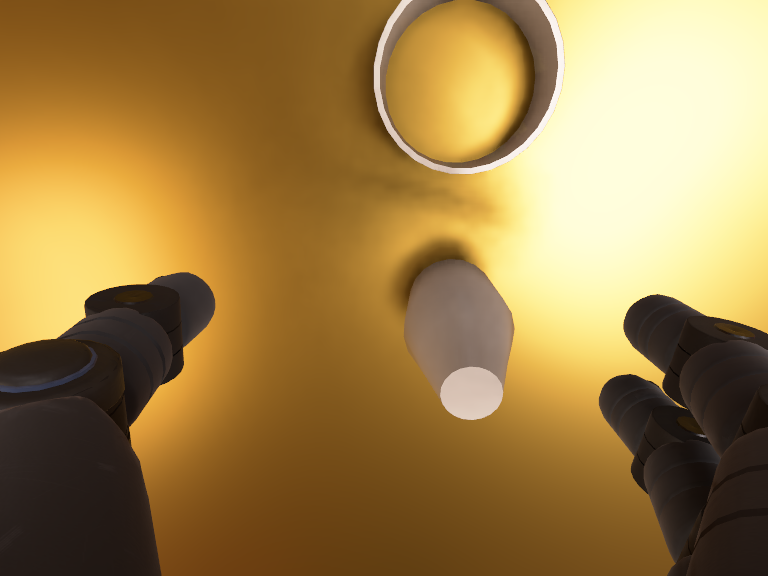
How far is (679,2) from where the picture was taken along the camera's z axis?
0.714ft

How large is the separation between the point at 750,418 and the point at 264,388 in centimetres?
28.8

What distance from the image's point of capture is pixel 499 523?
0.342 meters

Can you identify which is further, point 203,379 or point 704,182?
point 203,379

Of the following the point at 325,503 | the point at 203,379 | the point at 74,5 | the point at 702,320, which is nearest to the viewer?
the point at 702,320

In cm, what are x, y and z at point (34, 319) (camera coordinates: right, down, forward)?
(-25.4, 2.3, 31.3)

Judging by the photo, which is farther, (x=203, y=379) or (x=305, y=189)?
(x=203, y=379)

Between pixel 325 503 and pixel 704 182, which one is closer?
pixel 704 182

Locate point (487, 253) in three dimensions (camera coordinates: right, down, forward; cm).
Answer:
(6.5, -2.2, 26.9)

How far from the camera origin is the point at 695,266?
0.857 feet

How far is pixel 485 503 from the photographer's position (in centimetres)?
33.6

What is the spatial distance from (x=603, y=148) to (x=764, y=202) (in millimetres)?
98

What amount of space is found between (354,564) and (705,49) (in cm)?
43.5

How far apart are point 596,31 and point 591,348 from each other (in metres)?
0.186

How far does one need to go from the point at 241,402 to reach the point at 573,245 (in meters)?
0.256

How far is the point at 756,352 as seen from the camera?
9.9 cm

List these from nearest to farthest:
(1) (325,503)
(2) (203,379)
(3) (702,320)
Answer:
(3) (702,320) < (2) (203,379) < (1) (325,503)

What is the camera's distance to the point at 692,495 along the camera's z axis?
3.98 inches

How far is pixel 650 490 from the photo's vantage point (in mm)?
116

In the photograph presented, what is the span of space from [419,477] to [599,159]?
0.836 ft

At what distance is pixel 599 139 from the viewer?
0.794ft

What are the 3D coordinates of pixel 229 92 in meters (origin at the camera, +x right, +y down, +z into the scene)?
(-0.089, -0.113, 0.250)

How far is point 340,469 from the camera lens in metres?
0.337
